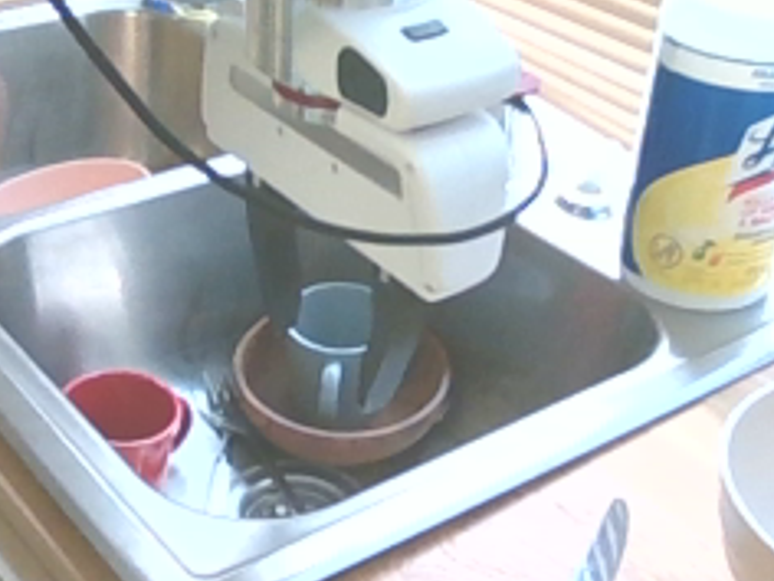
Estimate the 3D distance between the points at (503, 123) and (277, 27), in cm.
10.3
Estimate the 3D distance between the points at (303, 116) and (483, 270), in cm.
11.7
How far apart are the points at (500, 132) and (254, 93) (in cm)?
14.7
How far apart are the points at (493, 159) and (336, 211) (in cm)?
9.2
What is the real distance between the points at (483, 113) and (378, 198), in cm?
6.0
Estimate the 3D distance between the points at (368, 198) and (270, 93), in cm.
8.6
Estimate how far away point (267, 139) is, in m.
0.64
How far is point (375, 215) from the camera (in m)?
0.58
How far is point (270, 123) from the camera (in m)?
0.63
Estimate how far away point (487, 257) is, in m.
0.56
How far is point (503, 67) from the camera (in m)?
0.53
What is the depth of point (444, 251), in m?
0.55
